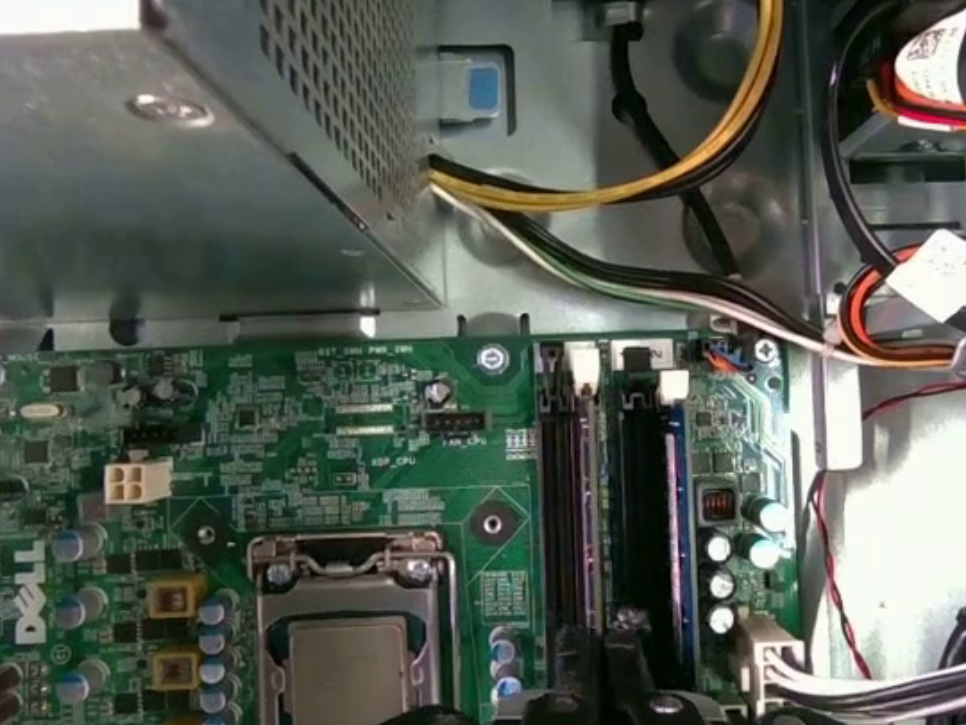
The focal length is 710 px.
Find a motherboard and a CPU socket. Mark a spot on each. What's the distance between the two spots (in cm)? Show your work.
Motherboard: pixel (305, 462), depth ~ 18.6 cm
CPU socket: pixel (347, 657), depth ~ 17.9 cm
Offset in the image plane ~ 5.1 cm
Depth offset = 18.6 - 17.9 = 0.7 cm
Total distance = sqrt(offset in the image plane**2 + depth offset**2) = sqrt(5.1**2 + 0.7**2) = 5.1 cm
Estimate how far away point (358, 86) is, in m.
0.105
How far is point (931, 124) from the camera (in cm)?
13.7
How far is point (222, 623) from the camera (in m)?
0.181
